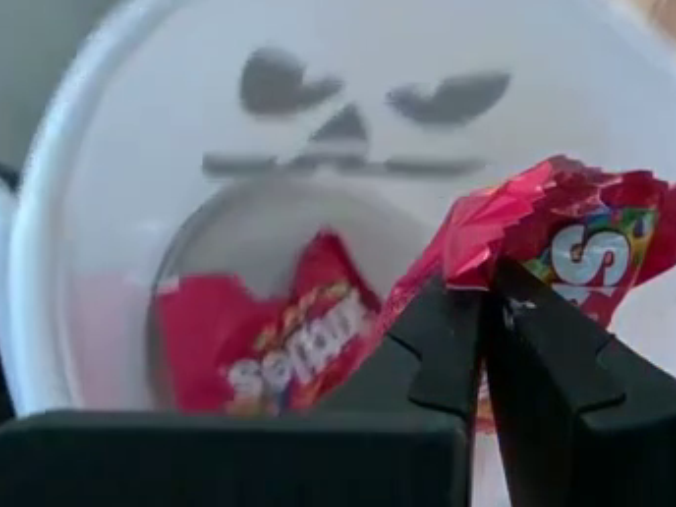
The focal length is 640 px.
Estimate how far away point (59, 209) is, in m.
0.093
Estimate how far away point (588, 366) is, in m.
0.067
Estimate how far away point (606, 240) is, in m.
0.110
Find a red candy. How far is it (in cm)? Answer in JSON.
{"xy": [258, 352], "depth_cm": 17.6}
